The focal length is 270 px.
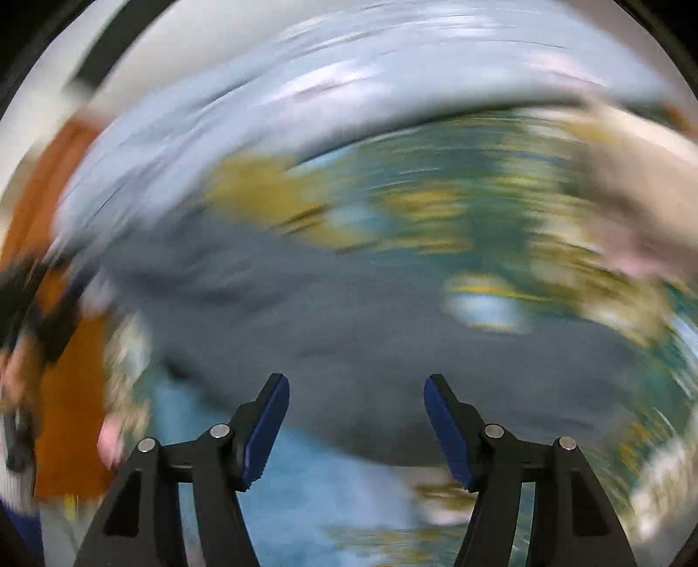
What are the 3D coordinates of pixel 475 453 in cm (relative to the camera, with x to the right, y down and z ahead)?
(3.9, 4.8, 6.9)

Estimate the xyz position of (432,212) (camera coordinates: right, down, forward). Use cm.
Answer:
(10.0, -11.3, 30.9)

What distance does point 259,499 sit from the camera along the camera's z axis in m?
0.32

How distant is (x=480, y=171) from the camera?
0.29 m

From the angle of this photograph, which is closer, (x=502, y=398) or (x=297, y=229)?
(x=502, y=398)

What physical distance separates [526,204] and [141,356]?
34.02 inches

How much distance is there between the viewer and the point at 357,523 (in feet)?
0.86

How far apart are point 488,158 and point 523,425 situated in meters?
0.33

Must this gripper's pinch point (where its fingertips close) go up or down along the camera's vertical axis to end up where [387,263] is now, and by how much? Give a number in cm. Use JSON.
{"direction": "up", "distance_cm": 8.5}

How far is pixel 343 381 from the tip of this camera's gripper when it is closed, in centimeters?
18.6

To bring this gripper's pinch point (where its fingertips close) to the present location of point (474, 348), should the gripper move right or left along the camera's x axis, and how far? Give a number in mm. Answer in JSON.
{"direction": "right", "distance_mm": 129}

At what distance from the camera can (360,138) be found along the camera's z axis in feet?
1.24

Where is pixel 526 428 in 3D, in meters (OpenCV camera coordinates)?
(0.186, 0.133, 0.216)

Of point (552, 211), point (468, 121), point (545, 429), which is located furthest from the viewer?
point (468, 121)

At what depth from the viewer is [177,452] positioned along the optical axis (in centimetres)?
6.6

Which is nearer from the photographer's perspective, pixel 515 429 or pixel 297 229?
pixel 515 429

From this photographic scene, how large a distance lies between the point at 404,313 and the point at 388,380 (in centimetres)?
7.8

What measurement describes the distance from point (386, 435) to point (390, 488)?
7.2 centimetres

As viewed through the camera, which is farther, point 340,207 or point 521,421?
point 340,207

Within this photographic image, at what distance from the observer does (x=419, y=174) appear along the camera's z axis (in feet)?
1.06

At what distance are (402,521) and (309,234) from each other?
385mm

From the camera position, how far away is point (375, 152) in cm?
36.0

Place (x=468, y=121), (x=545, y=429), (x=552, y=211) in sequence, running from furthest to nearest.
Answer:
(x=468, y=121) → (x=552, y=211) → (x=545, y=429)

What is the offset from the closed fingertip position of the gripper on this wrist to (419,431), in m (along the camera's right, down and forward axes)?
(0.073, 0.104, 0.134)

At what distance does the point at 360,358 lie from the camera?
30.4 cm

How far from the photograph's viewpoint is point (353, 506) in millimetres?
269

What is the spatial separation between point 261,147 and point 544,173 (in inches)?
18.35
